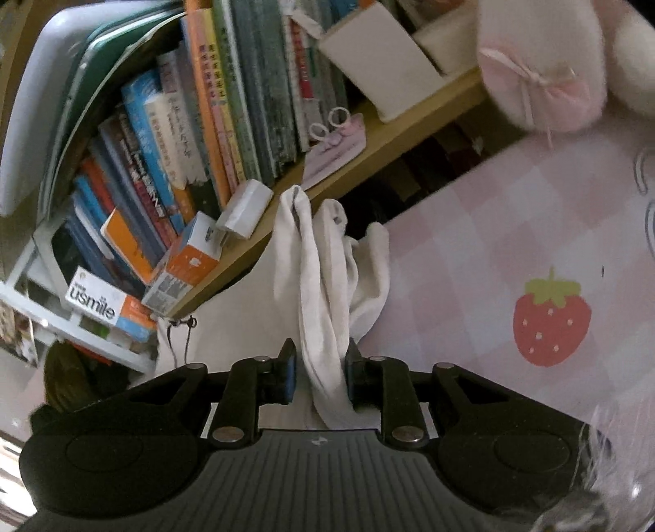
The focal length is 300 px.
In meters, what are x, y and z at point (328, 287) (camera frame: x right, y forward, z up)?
(0.005, 0.135, -0.007)

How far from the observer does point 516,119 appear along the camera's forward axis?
0.135m

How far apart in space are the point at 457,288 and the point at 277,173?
19.3 centimetres

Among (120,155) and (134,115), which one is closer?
(134,115)

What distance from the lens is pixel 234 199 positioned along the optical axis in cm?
26.8

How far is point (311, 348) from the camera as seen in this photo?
11.7 centimetres

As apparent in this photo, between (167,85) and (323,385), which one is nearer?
(323,385)

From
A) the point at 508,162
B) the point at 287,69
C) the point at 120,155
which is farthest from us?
the point at 120,155

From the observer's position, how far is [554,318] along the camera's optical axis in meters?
0.099

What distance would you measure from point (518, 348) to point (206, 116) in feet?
0.907

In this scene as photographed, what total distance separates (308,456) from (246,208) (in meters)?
0.231

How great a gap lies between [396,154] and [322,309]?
4.90 inches

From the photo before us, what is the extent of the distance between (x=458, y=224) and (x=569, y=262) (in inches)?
2.75

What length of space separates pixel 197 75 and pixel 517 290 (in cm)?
26.9

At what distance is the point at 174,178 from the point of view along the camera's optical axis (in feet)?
0.918

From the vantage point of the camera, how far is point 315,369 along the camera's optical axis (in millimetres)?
113

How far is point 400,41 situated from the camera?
14.2cm

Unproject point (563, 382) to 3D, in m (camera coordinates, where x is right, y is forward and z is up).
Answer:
(0.097, 0.085, -0.043)

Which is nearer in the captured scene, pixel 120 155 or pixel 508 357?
pixel 508 357

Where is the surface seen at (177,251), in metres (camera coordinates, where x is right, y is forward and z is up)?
(-0.146, 0.296, 0.022)

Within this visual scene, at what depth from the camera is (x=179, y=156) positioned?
0.265m

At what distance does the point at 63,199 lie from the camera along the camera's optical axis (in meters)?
0.278

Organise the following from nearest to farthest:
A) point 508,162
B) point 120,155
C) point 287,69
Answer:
point 508,162 < point 287,69 < point 120,155
